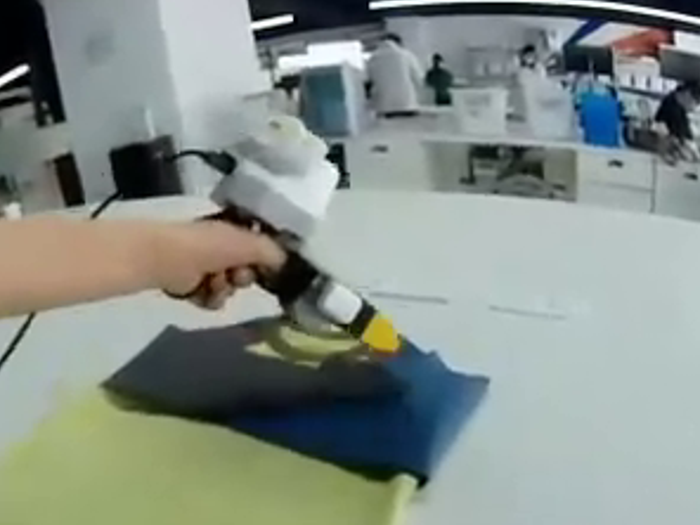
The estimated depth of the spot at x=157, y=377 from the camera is 464 mm.
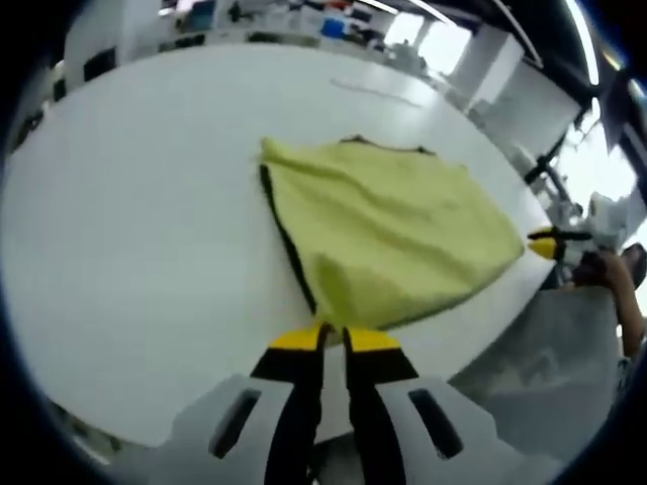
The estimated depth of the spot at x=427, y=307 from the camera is 154 mm.
